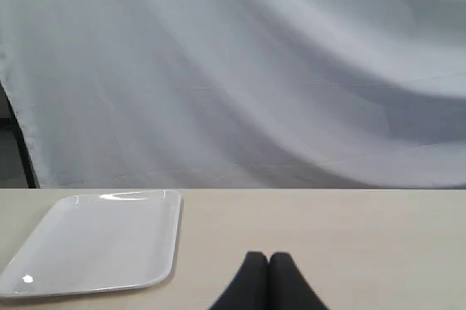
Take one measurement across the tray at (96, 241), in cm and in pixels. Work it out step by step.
Actual span ≈ 21.2 cm
Edges: (18, 249), (177, 237)
Apparent span = sqrt((177 - 18)^2 + (249 - 237)^2) = 159 px
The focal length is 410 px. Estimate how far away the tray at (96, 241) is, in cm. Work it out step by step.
Depth = focal length * actual span / apparent span = 410 * 21.2 / 159 = 54.7 cm
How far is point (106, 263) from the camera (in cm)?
52.2
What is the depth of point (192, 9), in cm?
69.1
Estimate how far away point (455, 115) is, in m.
0.756
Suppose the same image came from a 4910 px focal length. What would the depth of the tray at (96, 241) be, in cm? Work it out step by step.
Depth = focal length * actual span / apparent span = 4910 * 21.2 / 159 = 654.7 cm
